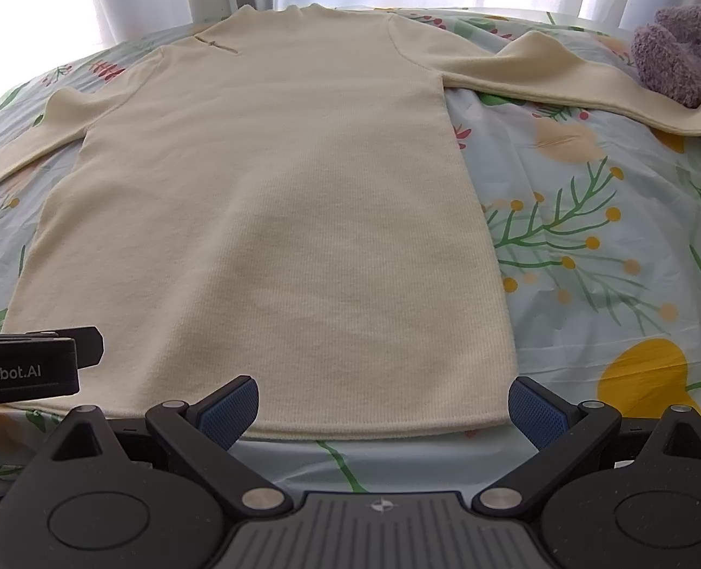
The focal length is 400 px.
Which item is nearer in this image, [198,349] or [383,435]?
[383,435]

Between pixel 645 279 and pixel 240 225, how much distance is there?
0.926ft

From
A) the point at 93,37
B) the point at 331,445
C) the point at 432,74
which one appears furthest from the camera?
the point at 93,37

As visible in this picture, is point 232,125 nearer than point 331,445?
No

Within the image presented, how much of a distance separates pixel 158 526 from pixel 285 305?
19.4 centimetres

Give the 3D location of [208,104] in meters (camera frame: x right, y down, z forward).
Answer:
(-0.148, -0.183, 0.367)

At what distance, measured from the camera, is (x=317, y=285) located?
246 millimetres

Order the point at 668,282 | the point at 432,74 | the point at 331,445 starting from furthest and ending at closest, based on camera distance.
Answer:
1. the point at 432,74
2. the point at 668,282
3. the point at 331,445

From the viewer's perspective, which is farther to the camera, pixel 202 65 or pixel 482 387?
pixel 202 65

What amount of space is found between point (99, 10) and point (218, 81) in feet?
1.30

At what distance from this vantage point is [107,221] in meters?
0.29

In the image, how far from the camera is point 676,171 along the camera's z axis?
0.28 metres

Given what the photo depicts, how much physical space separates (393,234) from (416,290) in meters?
0.04

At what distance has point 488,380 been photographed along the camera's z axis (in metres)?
0.20

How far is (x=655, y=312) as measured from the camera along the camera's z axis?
0.21 metres

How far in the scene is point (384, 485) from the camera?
18.2 centimetres

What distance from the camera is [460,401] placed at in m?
0.20

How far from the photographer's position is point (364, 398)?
0.681 feet

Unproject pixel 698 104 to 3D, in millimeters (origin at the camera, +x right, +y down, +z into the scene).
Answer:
(440, -237, 333)

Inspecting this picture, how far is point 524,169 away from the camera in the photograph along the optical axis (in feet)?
0.96

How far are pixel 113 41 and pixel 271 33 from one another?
13.90 inches

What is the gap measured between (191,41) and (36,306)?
413 millimetres

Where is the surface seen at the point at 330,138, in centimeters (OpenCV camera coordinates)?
(-1.7, -12.0, 31.6)
